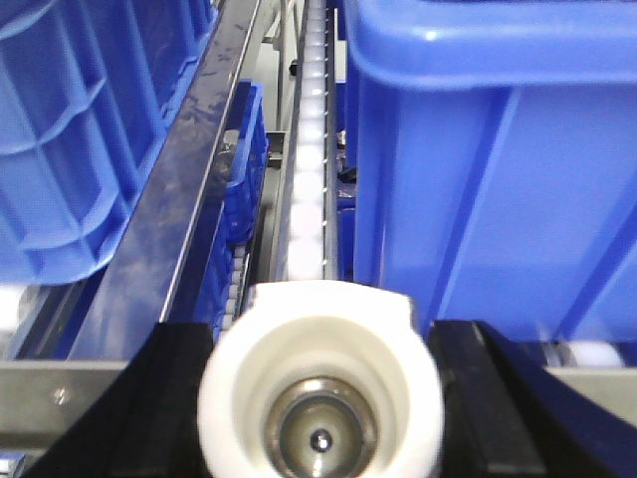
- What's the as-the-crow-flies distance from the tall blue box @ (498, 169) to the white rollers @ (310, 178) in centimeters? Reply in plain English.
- Roughly 17.5 cm.
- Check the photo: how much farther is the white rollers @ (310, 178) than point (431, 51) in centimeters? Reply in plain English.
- Roughly 19.8 cm farther from the camera.
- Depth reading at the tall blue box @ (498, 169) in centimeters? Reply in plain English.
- Somewhere near 18.6 cm.
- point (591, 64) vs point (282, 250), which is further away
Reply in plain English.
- Point (282, 250) is deeper.
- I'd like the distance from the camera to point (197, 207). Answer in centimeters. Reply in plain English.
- The camera is 31.3 cm from point (197, 207).
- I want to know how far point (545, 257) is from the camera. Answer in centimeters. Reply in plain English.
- 22.4 cm from the camera.
